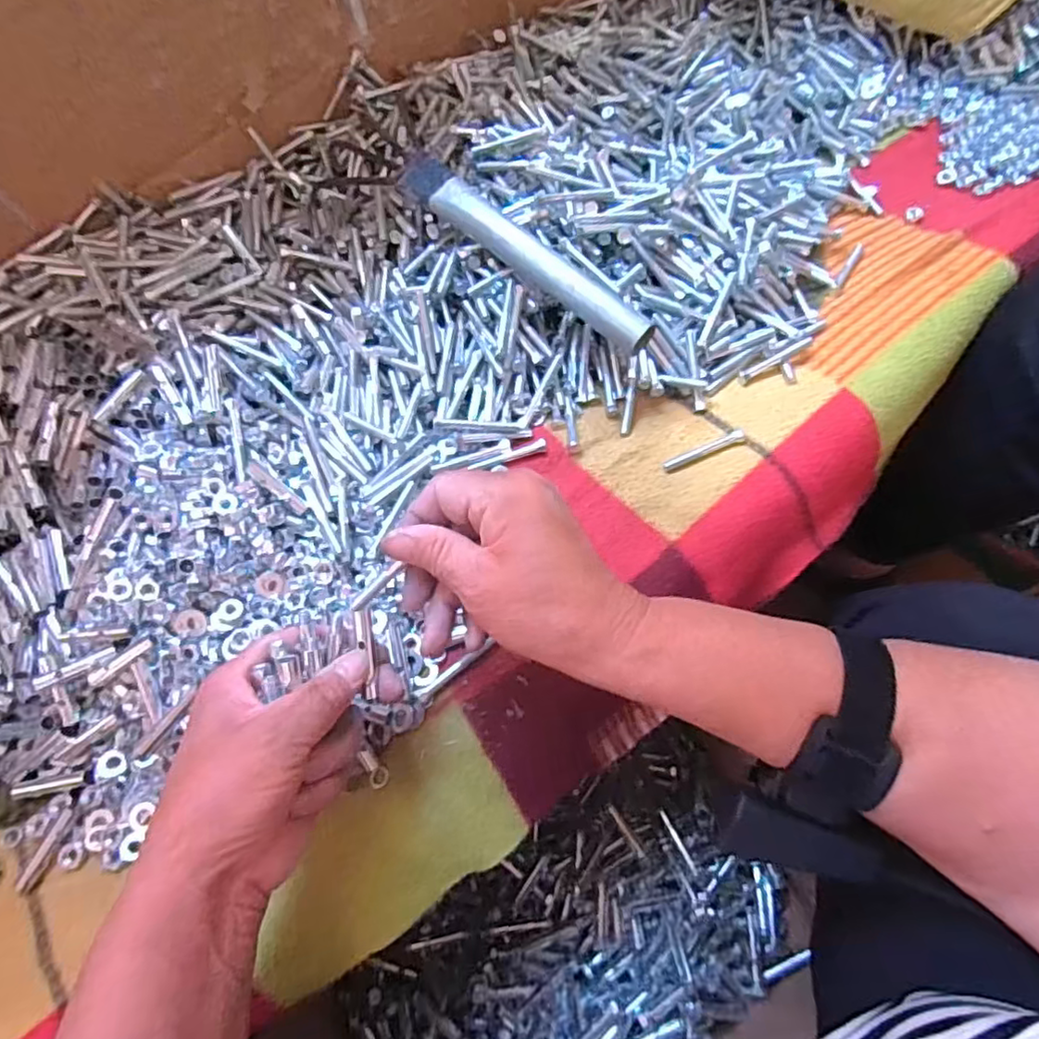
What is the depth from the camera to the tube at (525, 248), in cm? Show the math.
Edge pixels: (405, 165), (645, 344)
True size across the line of sight: about 20.3 cm
Size in pixels = sqrt((645 - 405)^2 + (344 - 165)^2) = 299 px
Focal length: about 630 px
Depth = focal length * true size / size in pixels = 630 * 20.3 / 299 = 42.8 cm
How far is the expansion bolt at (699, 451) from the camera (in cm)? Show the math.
Edge pixels: (662, 468), (745, 434)
True size across the line of sight: about 6.1 cm
Size in pixels = sqrt((745 - 662)^2 + (468 - 434)^2) = 90 px
Depth = focal length * true size / size in pixels = 630 * 6.1 / 90 = 42.7 cm
